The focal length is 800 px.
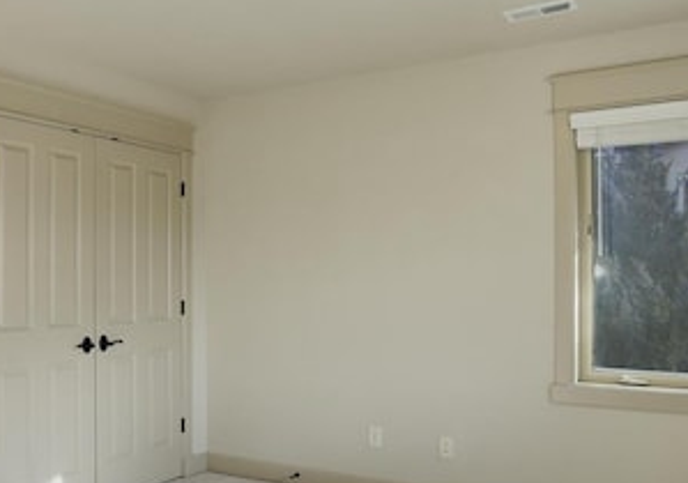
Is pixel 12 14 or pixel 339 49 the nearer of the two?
pixel 12 14

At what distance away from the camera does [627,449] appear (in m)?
4.01

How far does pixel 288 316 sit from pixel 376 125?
1254 millimetres

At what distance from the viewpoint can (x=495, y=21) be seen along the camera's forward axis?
3946mm

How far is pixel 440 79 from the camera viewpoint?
4548 millimetres

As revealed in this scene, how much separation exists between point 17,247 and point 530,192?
2628 mm

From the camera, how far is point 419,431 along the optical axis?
4.50 m

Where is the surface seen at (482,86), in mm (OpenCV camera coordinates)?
(698, -797, 4452)

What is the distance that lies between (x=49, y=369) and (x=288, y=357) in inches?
60.1

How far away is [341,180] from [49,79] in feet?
5.72

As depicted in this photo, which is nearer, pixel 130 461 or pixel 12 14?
pixel 12 14

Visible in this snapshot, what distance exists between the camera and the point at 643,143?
164 inches

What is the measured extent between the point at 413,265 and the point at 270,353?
110cm

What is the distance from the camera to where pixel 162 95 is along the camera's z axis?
4.94 m

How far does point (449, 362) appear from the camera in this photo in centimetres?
445

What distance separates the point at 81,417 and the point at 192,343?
109 centimetres

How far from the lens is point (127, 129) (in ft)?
15.2

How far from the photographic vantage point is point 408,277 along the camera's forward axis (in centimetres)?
458

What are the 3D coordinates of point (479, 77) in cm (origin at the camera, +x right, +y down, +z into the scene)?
(69, -85, 446)

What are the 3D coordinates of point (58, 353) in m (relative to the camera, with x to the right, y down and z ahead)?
(-1.52, 0.59, 4.06)

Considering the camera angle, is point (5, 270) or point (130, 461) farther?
point (130, 461)
